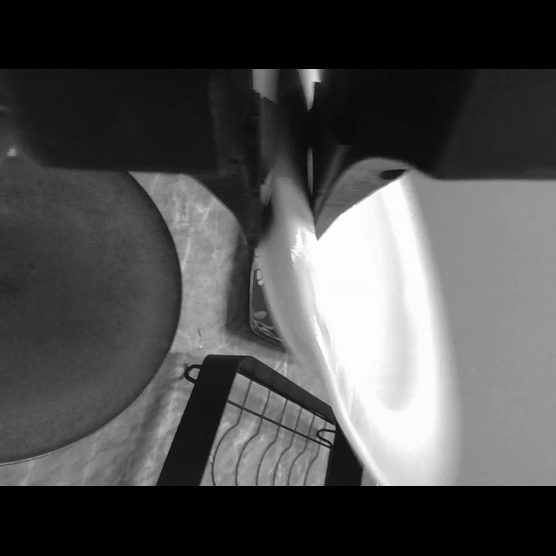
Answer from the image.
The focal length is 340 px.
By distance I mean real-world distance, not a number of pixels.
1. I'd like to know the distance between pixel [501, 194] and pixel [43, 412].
Approximately 77.9 centimetres.
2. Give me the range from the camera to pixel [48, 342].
Close to 23.1 centimetres.
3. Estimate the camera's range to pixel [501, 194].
Close to 65.6 centimetres.
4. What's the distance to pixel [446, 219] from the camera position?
71.5 centimetres.
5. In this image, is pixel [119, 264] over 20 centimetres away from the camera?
Yes.
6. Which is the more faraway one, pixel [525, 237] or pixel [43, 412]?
Pixel [525, 237] is further away.
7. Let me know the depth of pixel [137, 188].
The camera is 27.8 centimetres from pixel [137, 188].
